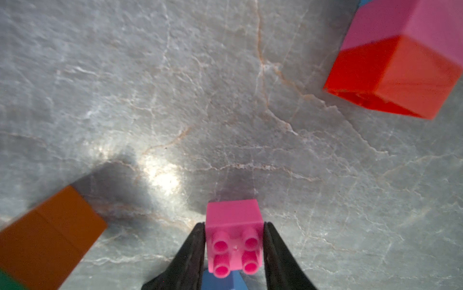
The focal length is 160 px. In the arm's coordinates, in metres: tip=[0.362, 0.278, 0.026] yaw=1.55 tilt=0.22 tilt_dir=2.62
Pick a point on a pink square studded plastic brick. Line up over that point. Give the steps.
Pink square studded plastic brick: pixel (234, 238)
Where the gripper would land: (233, 233)
Error right in the image ≈ 0.000 m
Error up in the image ≈ 0.002 m
Image right, in the arm's axes = (cos(yaw), sin(yaw)) = (cos(1.55), sin(1.55)) = (0.021, 1.000)
Image up, in the arm's axes = (-sin(yaw), cos(yaw)) = (-1.000, 0.021)
Move = error right × image right + error up × image up = 0.000 × (0.021, 1.000) + 0.002 × (-1.000, 0.021) = (-0.002, 0.000) m
New position = tip + move = (0.362, 0.278) + (-0.002, 0.000) = (0.360, 0.278) m
Length of the move = √((-0.002)² + 0.000²) = 0.002 m
Lined up before the move (within 0.02 m)? 0.002 < 0.02, so yes
